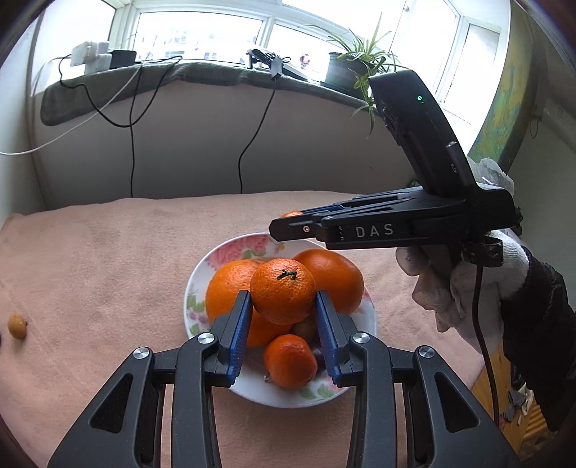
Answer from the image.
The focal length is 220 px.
From the camera's point of view, is pixel (100, 178) or pixel (224, 346) farther away?
Answer:
pixel (100, 178)
Quick one: depth of pixel (315, 384) in inches? Roughly is fine. Leave out the unit.
Answer:
6
How much distance separates the camera from pixel (458, 239) in inches? Roughly is fine. Leave out the unit.
Answer:
3
Please report the distance between the lens and pixel (115, 302). (Unit: inches) Roughly is fine. Leave out the unit.
Answer:
6
I want to know how far pixel (198, 97) is from the camera. (Unit: inches) Roughly is fine. Leave out the unit.
Answer:
12
